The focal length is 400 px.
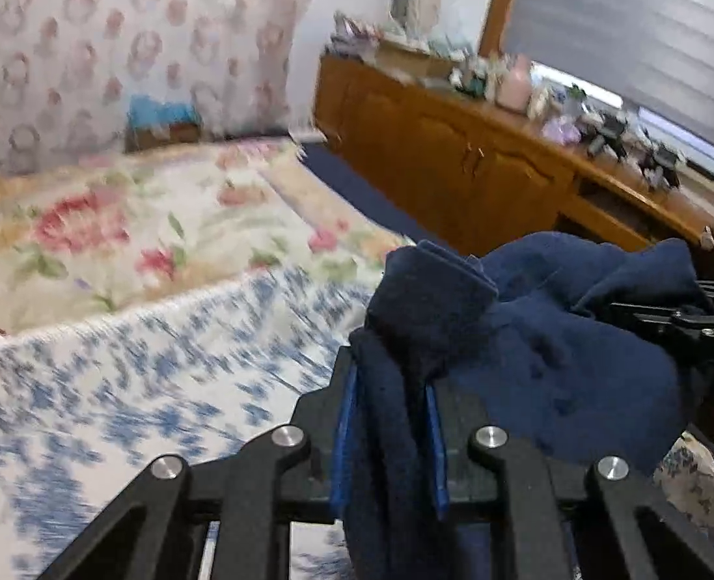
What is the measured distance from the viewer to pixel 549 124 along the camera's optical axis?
3.909 ft

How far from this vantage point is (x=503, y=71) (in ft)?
4.756

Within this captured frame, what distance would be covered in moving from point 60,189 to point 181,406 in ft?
3.469

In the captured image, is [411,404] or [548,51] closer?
[411,404]

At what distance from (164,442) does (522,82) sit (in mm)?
1706

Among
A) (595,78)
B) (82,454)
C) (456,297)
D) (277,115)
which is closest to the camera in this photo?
(456,297)

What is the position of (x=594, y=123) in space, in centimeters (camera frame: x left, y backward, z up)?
(-86.6, -118.5, 60.2)

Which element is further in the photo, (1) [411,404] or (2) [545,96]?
(2) [545,96]

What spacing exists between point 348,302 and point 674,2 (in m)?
1.650

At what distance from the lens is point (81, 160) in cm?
149.9

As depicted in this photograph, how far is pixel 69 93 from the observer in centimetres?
127.4

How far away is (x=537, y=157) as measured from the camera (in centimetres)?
118.1

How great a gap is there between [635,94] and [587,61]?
0.856 feet

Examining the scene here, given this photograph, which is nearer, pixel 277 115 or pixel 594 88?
pixel 594 88

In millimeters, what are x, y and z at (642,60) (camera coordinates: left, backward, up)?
(-1121, -1090, 895)

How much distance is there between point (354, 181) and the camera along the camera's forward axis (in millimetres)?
1224

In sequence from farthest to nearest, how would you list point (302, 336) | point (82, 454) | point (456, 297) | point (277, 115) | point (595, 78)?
1. point (277, 115)
2. point (595, 78)
3. point (302, 336)
4. point (82, 454)
5. point (456, 297)

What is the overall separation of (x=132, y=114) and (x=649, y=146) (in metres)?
2.170

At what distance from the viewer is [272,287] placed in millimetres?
680

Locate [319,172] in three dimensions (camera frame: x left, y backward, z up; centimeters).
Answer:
(12.4, -123.6, 37.3)

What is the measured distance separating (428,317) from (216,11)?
6.488ft

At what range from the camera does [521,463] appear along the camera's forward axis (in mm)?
68

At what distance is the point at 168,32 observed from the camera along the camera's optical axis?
1394 millimetres
